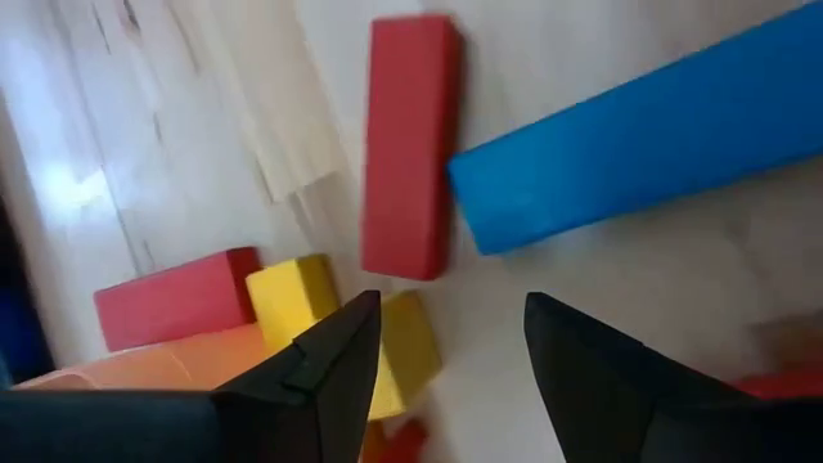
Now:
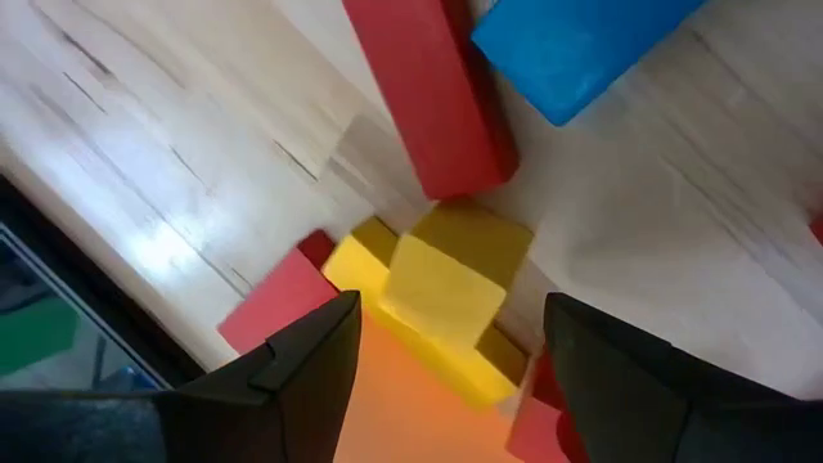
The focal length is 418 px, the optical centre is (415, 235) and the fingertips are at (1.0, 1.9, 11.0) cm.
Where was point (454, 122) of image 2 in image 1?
[409, 217]
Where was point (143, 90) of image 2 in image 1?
[158, 53]
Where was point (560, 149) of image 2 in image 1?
[477, 274]
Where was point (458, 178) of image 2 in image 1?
[393, 262]
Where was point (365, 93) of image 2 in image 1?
[349, 158]
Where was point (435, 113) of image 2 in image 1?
[398, 203]
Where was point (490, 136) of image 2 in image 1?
[431, 241]
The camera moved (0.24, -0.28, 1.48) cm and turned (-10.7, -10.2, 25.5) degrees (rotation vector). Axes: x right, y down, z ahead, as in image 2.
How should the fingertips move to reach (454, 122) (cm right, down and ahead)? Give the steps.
Same point in image 1: (409, 217)
Lens distortion: small
Corrected for the turn = (409, 217) rotated by (10.7, 10.2, -25.5) degrees = (457, 127)
Parallax in y = 127 − 122 = 5 px, too small to triangulate
Estimated depth ≈ 10.2 cm
Right of the camera = (x − centre x) × depth / focal length = (454 − 415) × 10.2 / 418 = 1.0 cm
Down from the camera = (y − centre y) × depth / focal length = (122 − 235) × 10.2 / 418 = -2.8 cm
From the fingertips = (right, down, depth) − fingertips = (1.0, -2.8, 10.2) − (1.0, 1.9, 11.0) = (0.0, -4.7, -0.8) cm
Between the fingers? no
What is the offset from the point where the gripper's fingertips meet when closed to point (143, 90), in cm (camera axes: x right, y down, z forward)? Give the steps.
Same point in image 1: (158, 53)
Lens distortion: small
Corrected for the turn = (158, 53) rotated by (10.7, 10.2, -25.5) degrees = (170, 93)
Parallax in x = 170 − 143 = 27 px
Pixels from centre = 170 − 415 = -245 px
Depth = (focal length × move right − pixels from centre × move ahead) / parallax = (418 × 0.24 − (-245) × 1.48) / 27 = (100.32 − (-362.6)) / 27 = 462.92 / 27 = 17.1 cm
Right of the camera ≈ -11.3 cm
Down from the camera ≈ -6.0 cm
From the fingertips = (right, down, depth) − fingertips = (-11.3, -6.0, 17.1) − (1.0, 1.9, 11.0) = (-12.3, -7.9, 6.1) cm
Between the fingers? no
